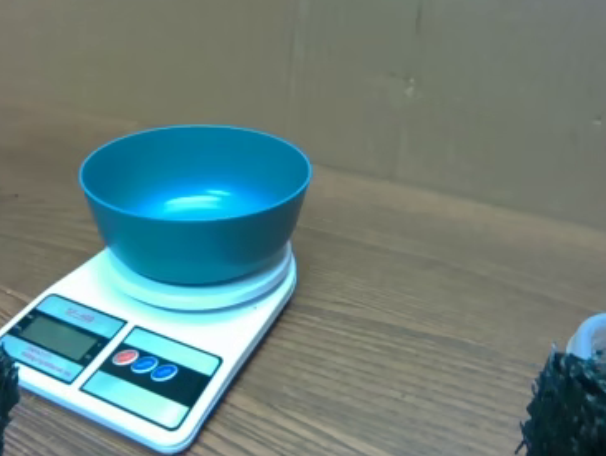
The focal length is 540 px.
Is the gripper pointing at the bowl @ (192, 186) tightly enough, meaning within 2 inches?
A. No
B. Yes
A
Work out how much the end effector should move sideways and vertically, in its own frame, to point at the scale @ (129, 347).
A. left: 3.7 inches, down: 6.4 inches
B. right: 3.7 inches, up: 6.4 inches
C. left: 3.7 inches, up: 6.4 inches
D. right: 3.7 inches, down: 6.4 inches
A
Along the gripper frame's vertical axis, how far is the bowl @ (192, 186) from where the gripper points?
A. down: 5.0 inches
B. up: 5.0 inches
A
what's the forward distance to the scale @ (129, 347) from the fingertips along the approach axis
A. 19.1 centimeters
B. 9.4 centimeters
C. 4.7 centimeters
A
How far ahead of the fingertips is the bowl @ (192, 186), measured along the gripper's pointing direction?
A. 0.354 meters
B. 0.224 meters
A
